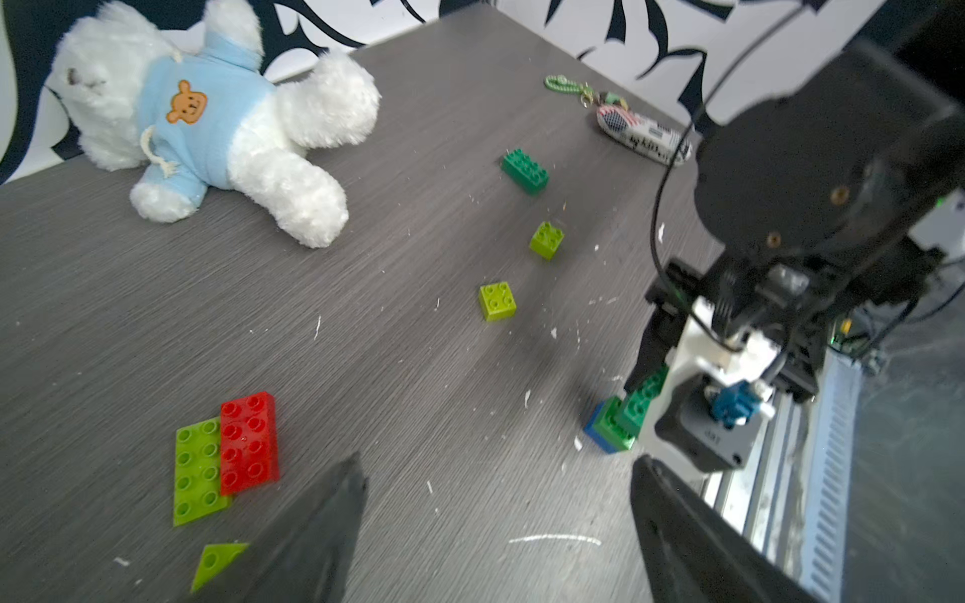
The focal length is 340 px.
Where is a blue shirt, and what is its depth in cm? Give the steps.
Position in the image: (199, 95)
Endpoints: (163, 185), (229, 40)
Apparent size = sqrt((229 - 163)**2 + (185 - 40)**2) = 159 px
Physical size ~ 15.0 cm
Depth = focal length * physical size / apparent size = 340 * 15.0 / 159 = 32.1 cm
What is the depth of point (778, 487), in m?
0.33
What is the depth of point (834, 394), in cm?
39.6
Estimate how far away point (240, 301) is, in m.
0.33
